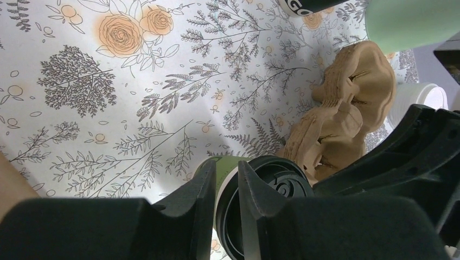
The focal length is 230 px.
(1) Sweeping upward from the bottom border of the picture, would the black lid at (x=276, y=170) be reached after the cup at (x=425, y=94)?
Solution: No
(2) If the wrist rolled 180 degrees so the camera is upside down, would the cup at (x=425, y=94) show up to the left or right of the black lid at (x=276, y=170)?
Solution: Left
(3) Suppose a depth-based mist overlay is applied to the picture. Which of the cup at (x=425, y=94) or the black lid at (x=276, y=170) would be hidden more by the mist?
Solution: The cup
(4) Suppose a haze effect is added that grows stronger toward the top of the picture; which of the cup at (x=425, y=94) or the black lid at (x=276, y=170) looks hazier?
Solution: The cup
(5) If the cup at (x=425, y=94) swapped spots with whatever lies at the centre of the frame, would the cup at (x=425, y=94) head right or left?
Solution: Left
